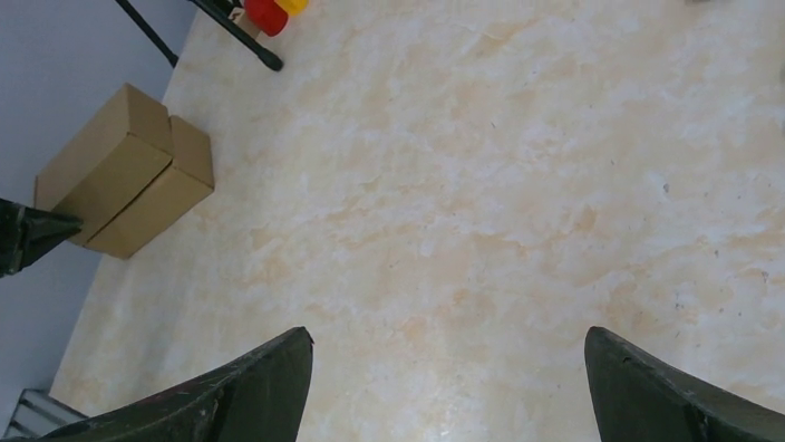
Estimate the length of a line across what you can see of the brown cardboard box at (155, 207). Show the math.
True span ≈ 19.2 cm
Edge pixels: (123, 257), (205, 134)
Span in the image = √((205 - 123)² + (257 - 134)²) = 148 px
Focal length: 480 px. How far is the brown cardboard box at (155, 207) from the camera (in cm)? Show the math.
Depth = focal length × true span / span in the image = 480 × 19.2 / 148 = 62.3 cm
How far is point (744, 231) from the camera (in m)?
0.300
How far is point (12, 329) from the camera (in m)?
0.635
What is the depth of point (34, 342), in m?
0.655
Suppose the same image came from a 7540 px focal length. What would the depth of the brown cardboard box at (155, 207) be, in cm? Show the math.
Depth = focal length × true span / span in the image = 7540 × 19.2 / 148 = 978.2 cm
